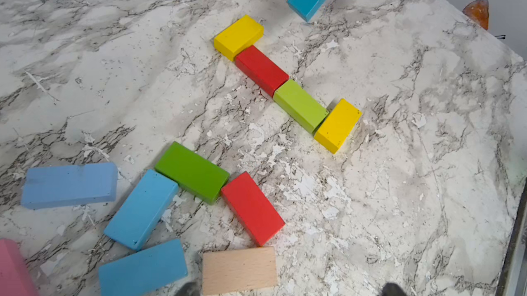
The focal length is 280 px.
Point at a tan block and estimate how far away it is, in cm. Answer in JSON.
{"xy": [239, 270], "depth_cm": 22.5}
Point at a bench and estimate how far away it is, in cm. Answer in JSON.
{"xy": [403, 184], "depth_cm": 32.0}
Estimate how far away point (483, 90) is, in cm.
43.7
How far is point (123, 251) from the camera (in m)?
0.224
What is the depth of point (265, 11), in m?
0.392
